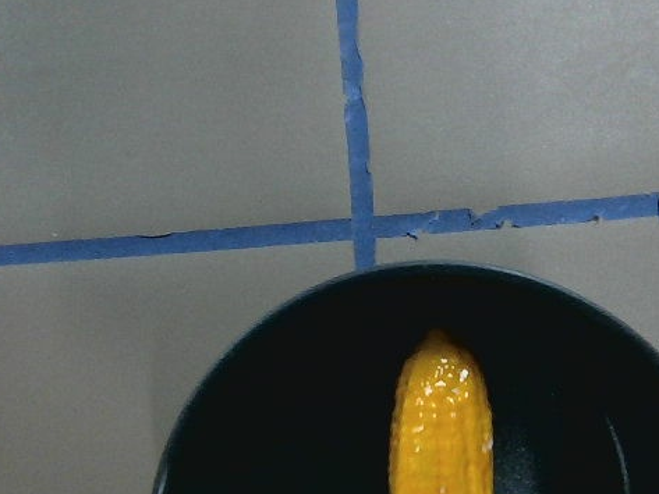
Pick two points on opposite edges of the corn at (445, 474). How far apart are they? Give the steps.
Actual size ≈ 3.7 cm
Edges: (389, 474), (493, 474)
Size in pixels = 493 - 389 = 104 px
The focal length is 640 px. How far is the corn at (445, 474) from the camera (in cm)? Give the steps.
Depth = focal length * actual size / size in pixels = 640 * 3.7 / 104 = 22.8 cm
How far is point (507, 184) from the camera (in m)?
0.281
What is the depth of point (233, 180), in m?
0.297
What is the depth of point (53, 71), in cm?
31.4
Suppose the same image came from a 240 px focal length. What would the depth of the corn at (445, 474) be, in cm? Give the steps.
Depth = focal length * actual size / size in pixels = 240 * 3.7 / 104 = 8.5 cm
